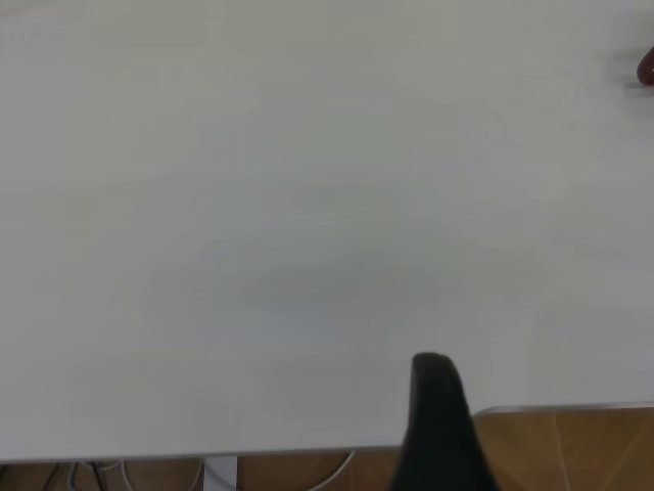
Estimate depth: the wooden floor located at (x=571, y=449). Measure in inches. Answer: Approximately 49.8in
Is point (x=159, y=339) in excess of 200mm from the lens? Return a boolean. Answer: True
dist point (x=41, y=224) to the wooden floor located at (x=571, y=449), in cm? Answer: Approximately 111.2cm
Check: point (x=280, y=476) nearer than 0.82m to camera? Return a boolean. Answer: False
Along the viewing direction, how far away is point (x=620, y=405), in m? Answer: Approximately 0.459m
